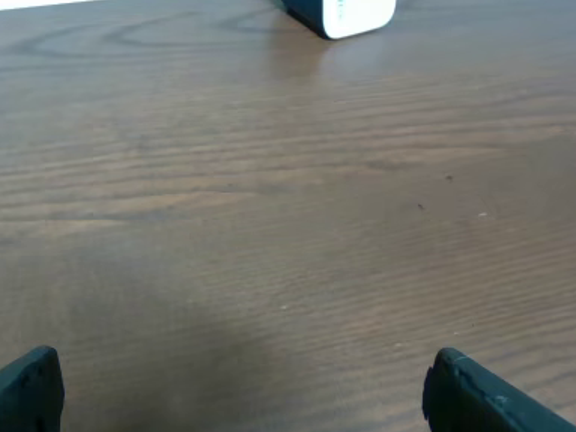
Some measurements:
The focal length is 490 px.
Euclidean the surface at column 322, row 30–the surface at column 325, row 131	5.8 inches.
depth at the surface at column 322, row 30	18.2 inches.
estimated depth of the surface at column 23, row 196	11.7 inches.
